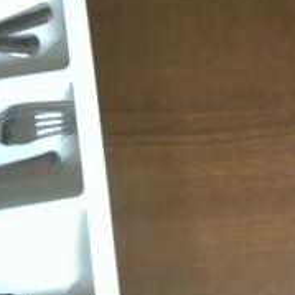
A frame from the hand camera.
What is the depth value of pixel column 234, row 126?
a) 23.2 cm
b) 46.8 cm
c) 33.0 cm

b)

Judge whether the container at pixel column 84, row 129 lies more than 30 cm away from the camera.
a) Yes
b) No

a)

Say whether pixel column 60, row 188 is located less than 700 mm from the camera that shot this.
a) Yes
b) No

a)

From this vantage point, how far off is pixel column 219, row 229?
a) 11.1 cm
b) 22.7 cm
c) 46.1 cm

c)

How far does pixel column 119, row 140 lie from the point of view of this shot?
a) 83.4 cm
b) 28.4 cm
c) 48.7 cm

c)

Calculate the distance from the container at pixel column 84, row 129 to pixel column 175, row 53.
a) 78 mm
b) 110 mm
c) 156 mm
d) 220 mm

b)

